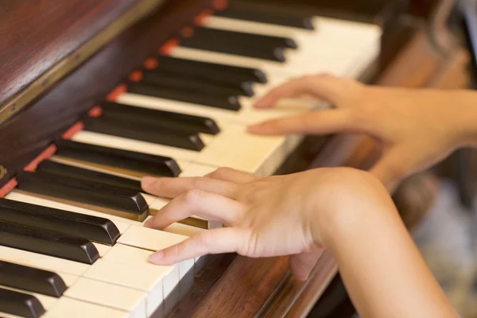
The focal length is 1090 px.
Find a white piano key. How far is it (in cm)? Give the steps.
Pixel: (210, 155)
Edge pixels: (73, 137), (280, 150)
Span in the image = √((280 - 73)² + (150 - 137)²) = 207 px
Actual span ≈ 13.8 cm
Depth = focal length · actual span / span in the image = 1090 · 13.8 / 207 = 72.7 cm
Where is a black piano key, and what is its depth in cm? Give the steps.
Pixel: (83, 192)
Edge pixels: (17, 176), (147, 207)
Span in the image = √((147 - 17)² + (207 - 176)²) = 134 px
Actual span ≈ 8.1 cm
Depth = focal length · actual span / span in the image = 1090 · 8.1 / 134 = 65.9 cm
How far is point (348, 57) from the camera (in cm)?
84.9
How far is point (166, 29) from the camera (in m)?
0.855
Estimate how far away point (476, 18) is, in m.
0.885
